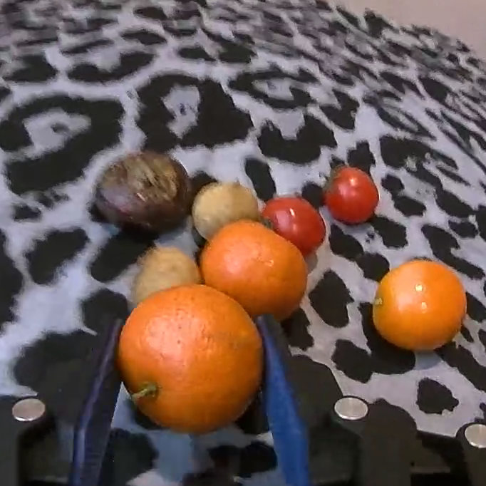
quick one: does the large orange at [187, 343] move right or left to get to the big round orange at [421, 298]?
Right.
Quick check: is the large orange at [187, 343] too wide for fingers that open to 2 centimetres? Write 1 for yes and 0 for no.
1
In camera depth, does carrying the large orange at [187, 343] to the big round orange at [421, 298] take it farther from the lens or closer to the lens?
Farther.
